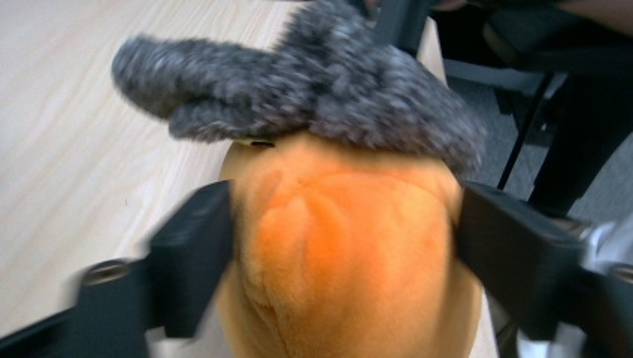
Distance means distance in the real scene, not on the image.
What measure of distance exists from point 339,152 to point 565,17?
12.43 inches

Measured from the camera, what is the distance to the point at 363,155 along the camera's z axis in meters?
0.10

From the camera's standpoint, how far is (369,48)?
0.09 m

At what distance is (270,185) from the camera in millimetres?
100

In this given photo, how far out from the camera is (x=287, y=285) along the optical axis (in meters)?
0.09

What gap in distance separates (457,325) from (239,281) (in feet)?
0.20

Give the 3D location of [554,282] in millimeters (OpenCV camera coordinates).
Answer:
(48, 21, 64)

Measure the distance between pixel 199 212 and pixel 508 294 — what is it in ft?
0.24

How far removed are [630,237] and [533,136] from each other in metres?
1.09

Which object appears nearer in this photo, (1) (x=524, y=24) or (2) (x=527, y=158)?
(1) (x=524, y=24)

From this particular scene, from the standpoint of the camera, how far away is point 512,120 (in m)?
1.26

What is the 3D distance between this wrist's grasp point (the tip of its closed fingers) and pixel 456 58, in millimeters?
1315

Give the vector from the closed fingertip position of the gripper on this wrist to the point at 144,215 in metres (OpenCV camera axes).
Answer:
(-0.126, 0.018, 0.105)

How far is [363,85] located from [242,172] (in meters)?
0.04

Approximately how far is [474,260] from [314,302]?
4.5cm

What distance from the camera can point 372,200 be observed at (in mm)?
96

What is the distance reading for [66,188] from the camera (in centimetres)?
23.0

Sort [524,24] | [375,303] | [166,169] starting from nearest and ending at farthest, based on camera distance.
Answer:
[375,303], [166,169], [524,24]

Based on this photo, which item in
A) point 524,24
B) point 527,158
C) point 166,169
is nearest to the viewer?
point 166,169

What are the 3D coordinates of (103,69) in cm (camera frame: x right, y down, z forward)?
(-21.2, -11.0, 32.2)

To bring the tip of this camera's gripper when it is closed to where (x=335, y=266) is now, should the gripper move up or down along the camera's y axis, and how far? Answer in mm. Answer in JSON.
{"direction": "down", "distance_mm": 18}

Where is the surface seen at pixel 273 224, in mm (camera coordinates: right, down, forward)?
(-12, 13, 93)

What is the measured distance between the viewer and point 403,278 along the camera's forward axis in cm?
9.2

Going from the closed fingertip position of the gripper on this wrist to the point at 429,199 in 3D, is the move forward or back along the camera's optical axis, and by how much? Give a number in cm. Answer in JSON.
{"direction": "back", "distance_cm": 2.0}

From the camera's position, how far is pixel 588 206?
100.6 cm

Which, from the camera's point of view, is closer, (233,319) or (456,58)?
(233,319)

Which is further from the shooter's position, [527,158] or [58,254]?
[527,158]
